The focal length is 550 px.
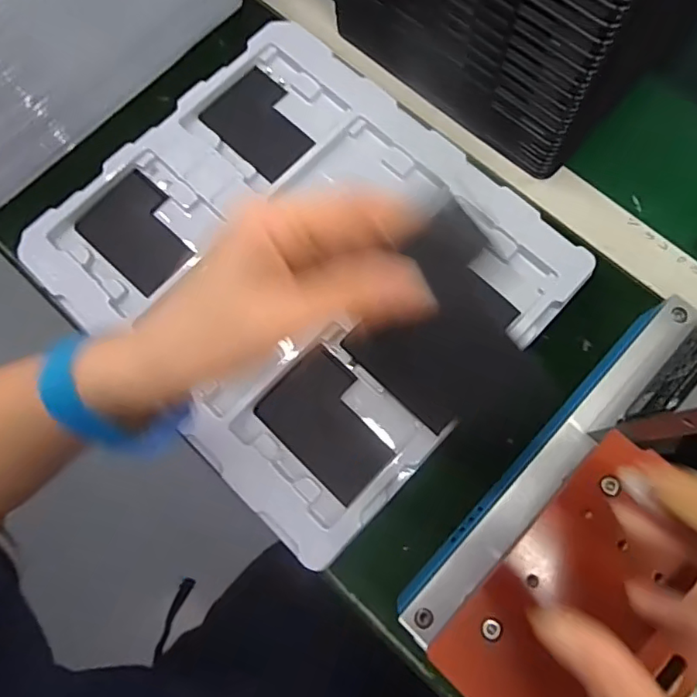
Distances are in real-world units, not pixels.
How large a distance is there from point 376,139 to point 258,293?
24.7 cm

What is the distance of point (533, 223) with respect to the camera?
0.381 m

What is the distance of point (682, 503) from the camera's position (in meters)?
0.157

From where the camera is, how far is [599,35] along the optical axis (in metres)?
0.286

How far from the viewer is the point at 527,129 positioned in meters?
0.371

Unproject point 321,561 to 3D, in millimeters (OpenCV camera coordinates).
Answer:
(-16, 130, 345)

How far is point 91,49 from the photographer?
1.328ft

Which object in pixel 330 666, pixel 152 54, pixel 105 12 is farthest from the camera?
pixel 152 54

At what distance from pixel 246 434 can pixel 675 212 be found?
1.153 feet

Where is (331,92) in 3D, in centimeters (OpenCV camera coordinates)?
(-1.3, -19.9, 42.0)

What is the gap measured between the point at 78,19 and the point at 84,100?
6.2 centimetres

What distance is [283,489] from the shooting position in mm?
360

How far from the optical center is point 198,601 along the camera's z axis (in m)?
0.507

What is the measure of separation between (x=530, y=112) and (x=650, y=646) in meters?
0.311

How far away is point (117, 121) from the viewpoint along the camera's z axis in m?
0.458

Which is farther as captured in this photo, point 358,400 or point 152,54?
point 152,54

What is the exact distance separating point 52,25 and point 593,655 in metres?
0.461

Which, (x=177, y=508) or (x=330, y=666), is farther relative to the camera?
(x=177, y=508)

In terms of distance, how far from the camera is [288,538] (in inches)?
13.83

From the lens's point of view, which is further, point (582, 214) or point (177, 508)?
point (177, 508)

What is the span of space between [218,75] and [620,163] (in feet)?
1.059

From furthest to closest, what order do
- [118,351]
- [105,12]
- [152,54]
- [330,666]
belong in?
[152,54], [105,12], [330,666], [118,351]

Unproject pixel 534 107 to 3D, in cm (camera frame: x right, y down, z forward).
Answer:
(12.4, -16.1, 35.3)
